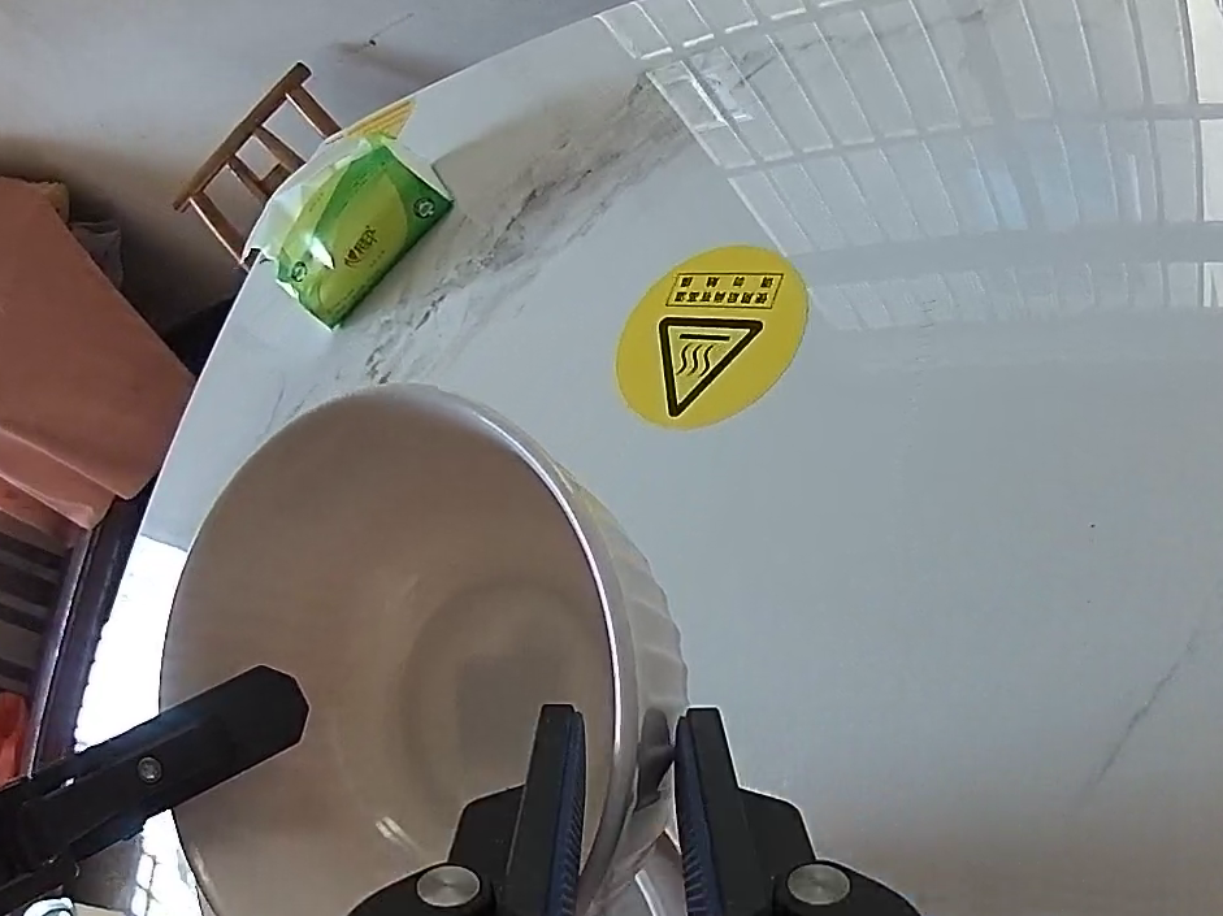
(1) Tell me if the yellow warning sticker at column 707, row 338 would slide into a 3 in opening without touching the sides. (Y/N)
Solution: N
